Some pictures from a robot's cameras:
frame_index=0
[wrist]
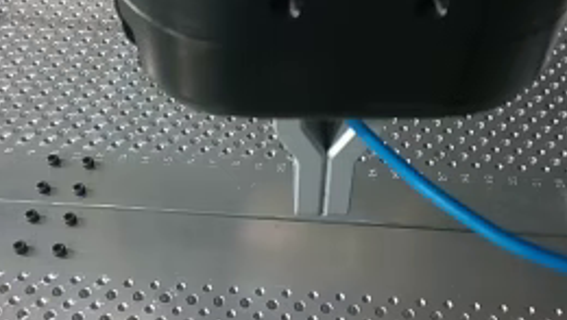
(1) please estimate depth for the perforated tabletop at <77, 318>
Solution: 48.0 centimeters.
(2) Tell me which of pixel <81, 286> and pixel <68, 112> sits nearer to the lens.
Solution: Pixel <81, 286>.
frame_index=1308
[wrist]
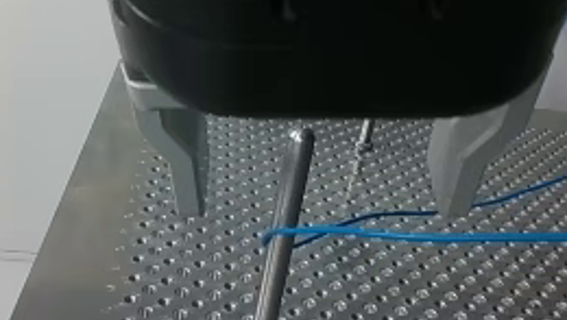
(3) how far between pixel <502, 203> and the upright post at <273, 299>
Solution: 33.9 centimeters.
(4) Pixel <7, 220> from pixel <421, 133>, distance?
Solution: 100.3 centimeters.
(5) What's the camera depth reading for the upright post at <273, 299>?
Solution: 30.5 centimeters.
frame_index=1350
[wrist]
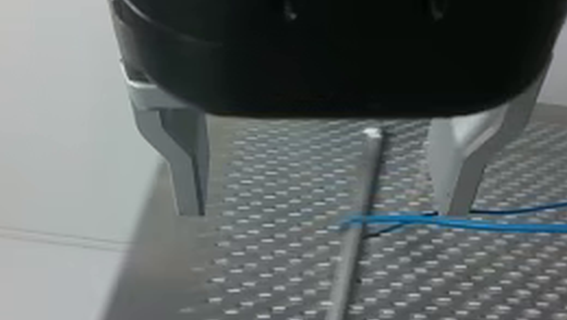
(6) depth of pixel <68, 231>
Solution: 147.9 centimeters.
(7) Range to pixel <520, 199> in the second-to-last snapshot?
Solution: 59.4 centimeters.
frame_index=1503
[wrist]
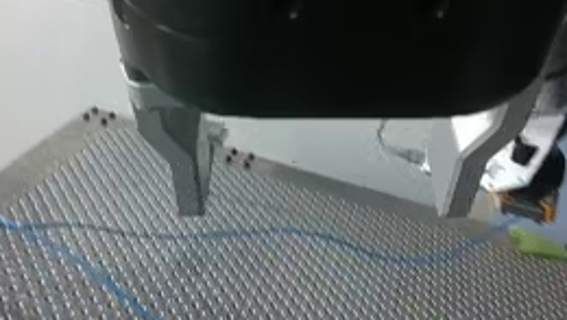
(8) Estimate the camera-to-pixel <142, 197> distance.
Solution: 88.9 centimeters.
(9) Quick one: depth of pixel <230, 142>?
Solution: 159.3 centimeters.
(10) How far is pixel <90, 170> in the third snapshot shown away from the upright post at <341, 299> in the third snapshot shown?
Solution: 114.6 centimeters.
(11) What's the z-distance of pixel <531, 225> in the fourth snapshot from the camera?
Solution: 105.5 centimeters.
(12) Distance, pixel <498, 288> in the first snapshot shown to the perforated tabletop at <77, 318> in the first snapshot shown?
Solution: 31.4 centimeters.
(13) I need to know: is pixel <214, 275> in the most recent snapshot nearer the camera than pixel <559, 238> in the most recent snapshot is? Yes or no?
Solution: Yes.
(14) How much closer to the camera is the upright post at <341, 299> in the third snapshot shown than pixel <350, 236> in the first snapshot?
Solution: 19.6 centimeters.
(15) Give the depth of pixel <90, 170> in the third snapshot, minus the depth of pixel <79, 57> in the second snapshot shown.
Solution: 19.4 centimeters.
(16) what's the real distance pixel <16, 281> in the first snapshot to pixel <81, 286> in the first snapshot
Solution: 4.9 centimeters.
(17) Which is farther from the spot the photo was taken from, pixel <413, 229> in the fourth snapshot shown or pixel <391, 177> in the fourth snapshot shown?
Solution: Pixel <391, 177> in the fourth snapshot shown.
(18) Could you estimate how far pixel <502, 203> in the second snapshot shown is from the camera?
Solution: 58.0 centimeters.
